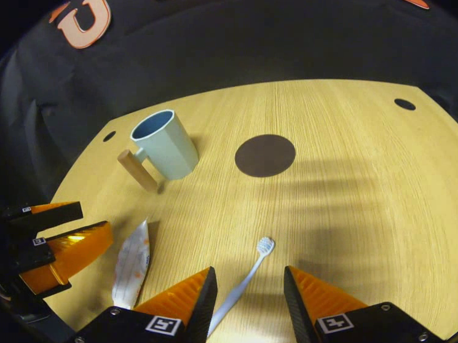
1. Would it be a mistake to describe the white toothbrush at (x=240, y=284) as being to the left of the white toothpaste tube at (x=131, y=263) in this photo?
yes
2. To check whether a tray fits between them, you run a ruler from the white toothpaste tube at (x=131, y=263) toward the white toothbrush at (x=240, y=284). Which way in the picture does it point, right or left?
right
